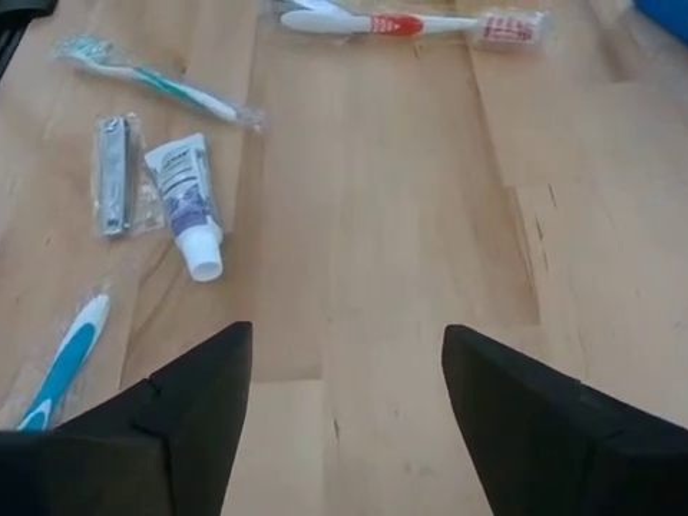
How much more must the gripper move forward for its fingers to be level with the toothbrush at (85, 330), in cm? 9.4 centimeters
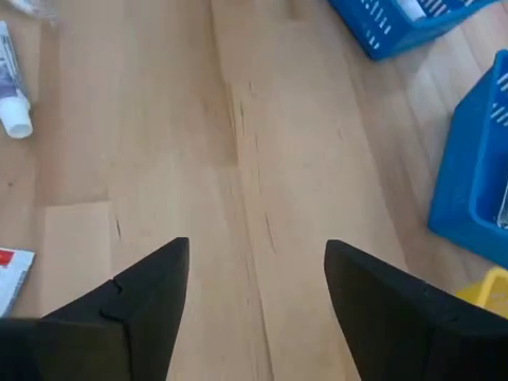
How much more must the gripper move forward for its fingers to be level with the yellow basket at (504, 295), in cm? 7.3 centimeters
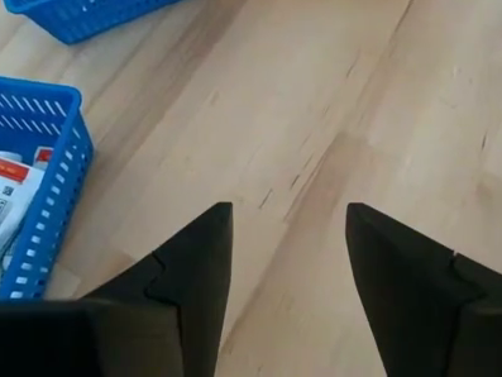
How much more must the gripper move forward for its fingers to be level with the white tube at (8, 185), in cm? 11.5 centimeters
